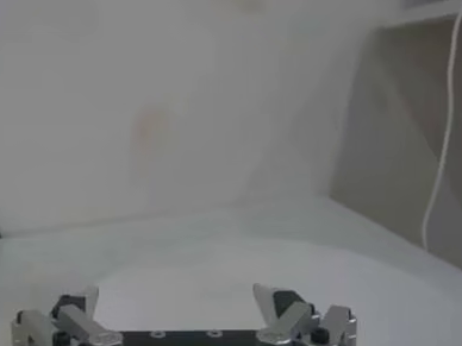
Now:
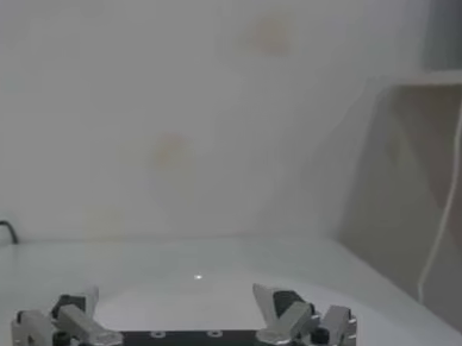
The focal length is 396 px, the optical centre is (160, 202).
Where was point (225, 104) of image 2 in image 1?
[202, 65]
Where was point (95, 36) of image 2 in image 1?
[56, 5]
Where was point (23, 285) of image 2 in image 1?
[8, 278]
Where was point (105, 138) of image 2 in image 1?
[80, 115]
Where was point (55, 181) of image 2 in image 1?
[32, 166]
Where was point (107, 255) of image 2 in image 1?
[96, 237]
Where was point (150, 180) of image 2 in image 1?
[132, 154]
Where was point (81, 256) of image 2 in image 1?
[68, 241]
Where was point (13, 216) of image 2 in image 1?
out of view
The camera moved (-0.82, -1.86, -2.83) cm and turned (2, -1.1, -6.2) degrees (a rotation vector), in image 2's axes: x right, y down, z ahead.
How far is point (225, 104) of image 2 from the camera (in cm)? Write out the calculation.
In image 1: (202, 65)
Lens distortion: small
With the camera's turn undone = (202, 65) rotated by (-2, 1.1, 6.2) degrees = (223, 86)
Disparity in y = 86 - 104 = -18 px
Pixels from centre = 86 - 202 = -116 px
Depth = (focal length · move down - pixels from centre · move ahead) / disparity = (396 · (-1.86) - (-116) · (-2.83)) / (-18) = (-736.56 - 328.28) / (-18) = -1064.84 / (-18) = 59.2 cm
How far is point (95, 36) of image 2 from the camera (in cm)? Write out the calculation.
In image 1: (56, 5)
Lens distortion: small
With the camera's turn undone = (56, 5) rotated by (-2, 1.1, 6.2) degrees = (86, 13)
Disparity in y = 13 - 36 = -23 px
Pixels from centre = 13 - 202 = -189 px
Depth = (focal length · move down - pixels from centre · move ahead) / disparity = (396 · (-1.86) - (-189) · (-2.83)) / (-23) = (-736.56 - 534.87) / (-23) = -1271.43 / (-23) = 55.3 cm
